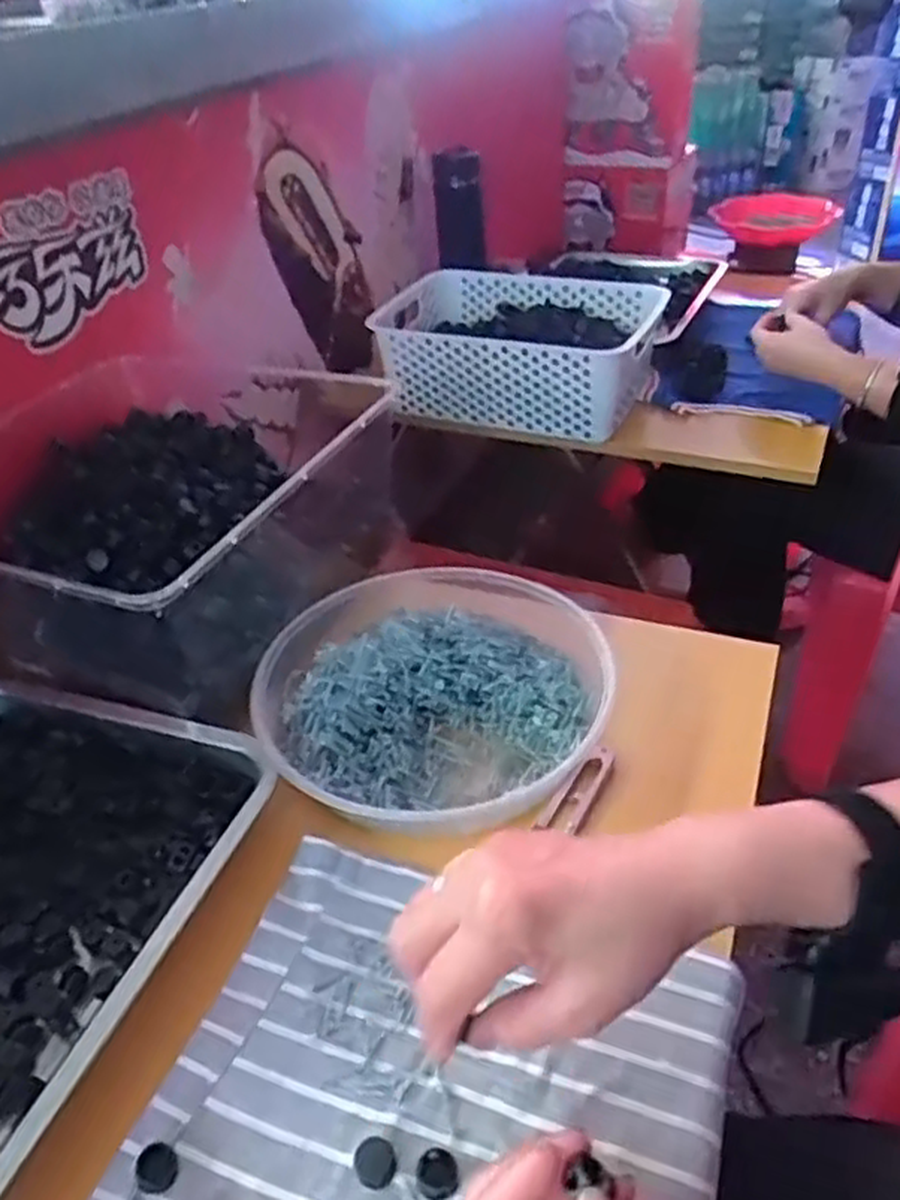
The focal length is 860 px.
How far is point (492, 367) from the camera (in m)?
0.969
